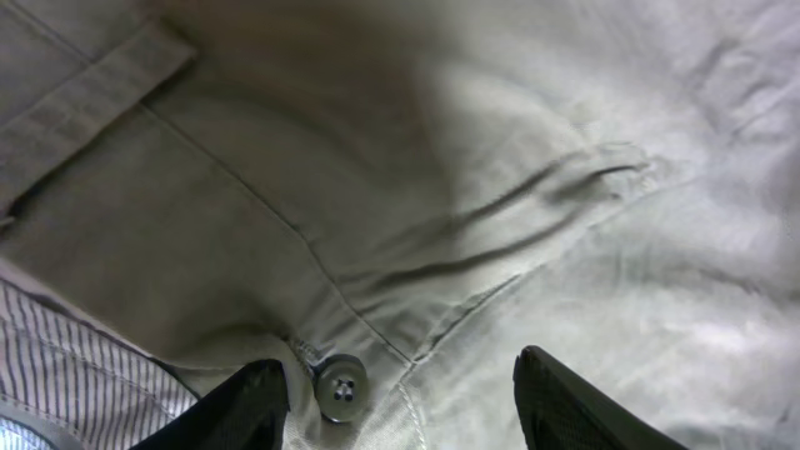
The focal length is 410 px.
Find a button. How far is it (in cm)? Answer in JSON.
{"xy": [343, 381], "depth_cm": 12.0}
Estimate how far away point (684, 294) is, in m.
0.220
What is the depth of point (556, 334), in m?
0.168
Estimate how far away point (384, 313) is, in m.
0.125
